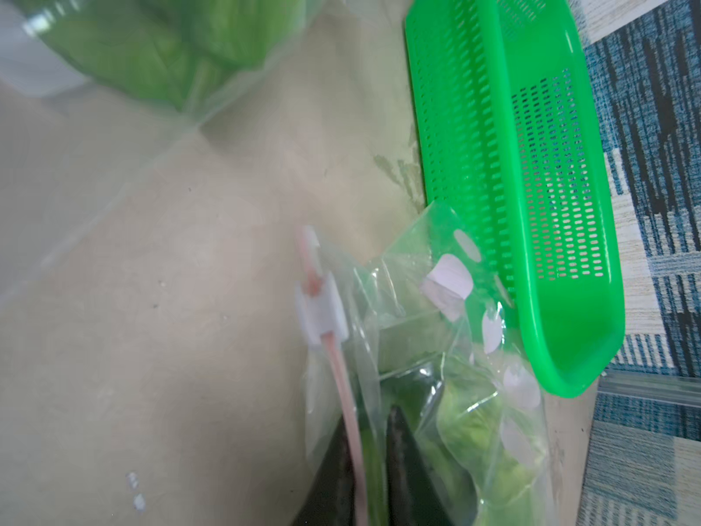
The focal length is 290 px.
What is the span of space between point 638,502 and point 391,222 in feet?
1.882

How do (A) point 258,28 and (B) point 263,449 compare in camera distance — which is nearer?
(A) point 258,28

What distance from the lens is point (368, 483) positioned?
0.076 metres

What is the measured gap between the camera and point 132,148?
143 millimetres

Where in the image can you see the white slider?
(321, 313)

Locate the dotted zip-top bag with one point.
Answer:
(458, 364)

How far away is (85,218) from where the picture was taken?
132 millimetres

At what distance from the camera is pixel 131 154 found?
14.3cm

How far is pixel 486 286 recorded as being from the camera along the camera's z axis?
187 mm

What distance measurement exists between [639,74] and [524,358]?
0.448 meters

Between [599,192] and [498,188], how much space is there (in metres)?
0.256

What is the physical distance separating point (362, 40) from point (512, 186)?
0.587ft

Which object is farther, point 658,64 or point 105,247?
point 658,64

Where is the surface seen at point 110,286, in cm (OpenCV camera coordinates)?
(-10.1, 0.9, 13.4)

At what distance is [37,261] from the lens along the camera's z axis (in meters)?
0.122

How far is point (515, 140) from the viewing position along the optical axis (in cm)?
17.3

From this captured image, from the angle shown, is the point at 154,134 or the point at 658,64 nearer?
the point at 154,134

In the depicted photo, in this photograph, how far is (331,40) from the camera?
0.230m

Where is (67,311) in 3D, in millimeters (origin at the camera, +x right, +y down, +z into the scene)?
(-111, 18, 125)
